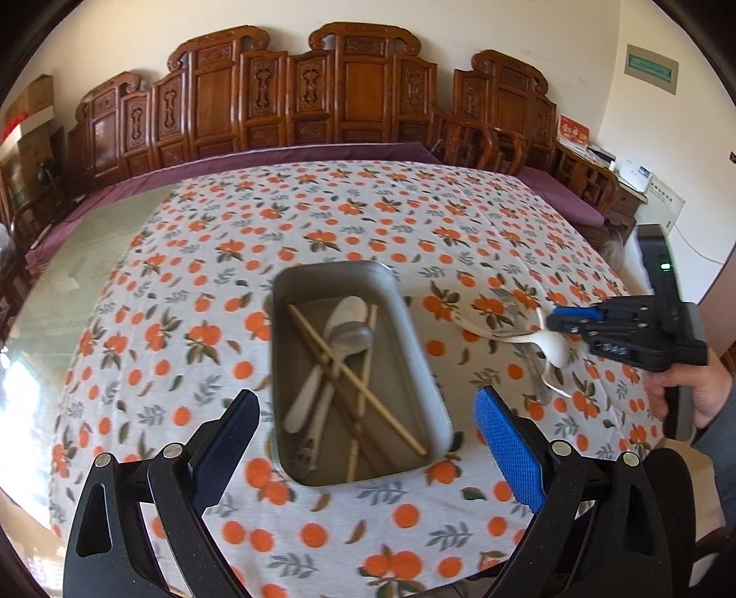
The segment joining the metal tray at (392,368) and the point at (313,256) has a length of 19.6 centimeters.
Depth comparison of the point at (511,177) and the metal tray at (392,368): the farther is the point at (511,177).
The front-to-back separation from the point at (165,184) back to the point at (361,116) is 24.5 centimeters.
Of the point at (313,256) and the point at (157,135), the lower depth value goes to the point at (313,256).
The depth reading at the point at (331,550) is 15.9 centimeters.
